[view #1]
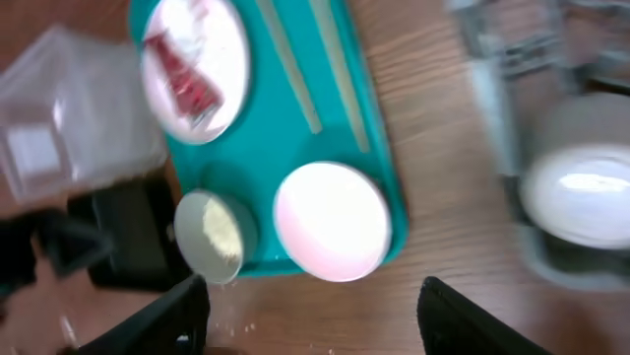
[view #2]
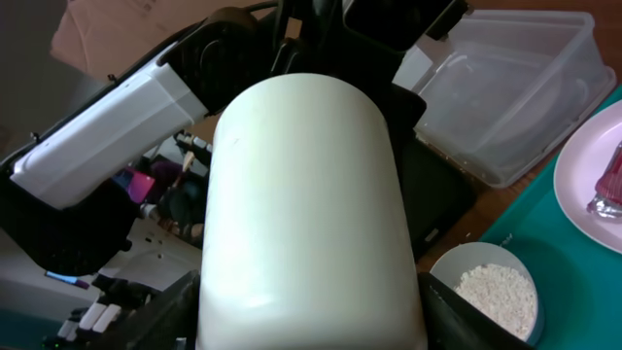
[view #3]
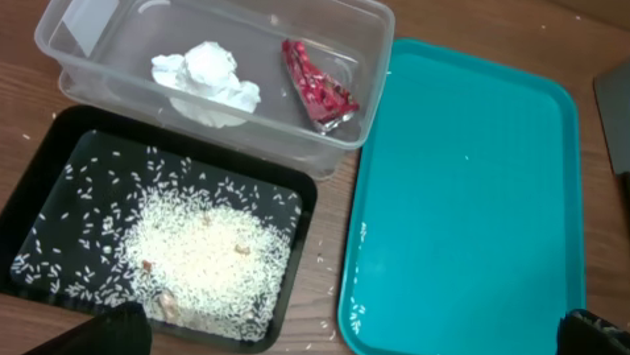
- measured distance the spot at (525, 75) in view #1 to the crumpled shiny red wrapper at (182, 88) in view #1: 370 millimetres
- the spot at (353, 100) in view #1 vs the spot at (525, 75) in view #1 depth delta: 72 millimetres
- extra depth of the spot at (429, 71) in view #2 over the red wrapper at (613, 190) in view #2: 321 millimetres
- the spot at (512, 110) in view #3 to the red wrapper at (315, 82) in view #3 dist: 284 millimetres
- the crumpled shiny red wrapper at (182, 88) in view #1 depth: 408 millimetres
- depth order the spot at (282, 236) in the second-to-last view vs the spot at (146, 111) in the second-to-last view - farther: the spot at (146, 111) in the second-to-last view
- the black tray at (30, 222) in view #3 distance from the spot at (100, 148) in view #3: 95 millimetres
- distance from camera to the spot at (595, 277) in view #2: 295 millimetres
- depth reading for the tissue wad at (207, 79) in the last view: 478 millimetres
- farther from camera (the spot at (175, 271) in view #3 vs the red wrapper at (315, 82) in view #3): the red wrapper at (315, 82) in view #3
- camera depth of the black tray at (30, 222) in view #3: 436 millimetres
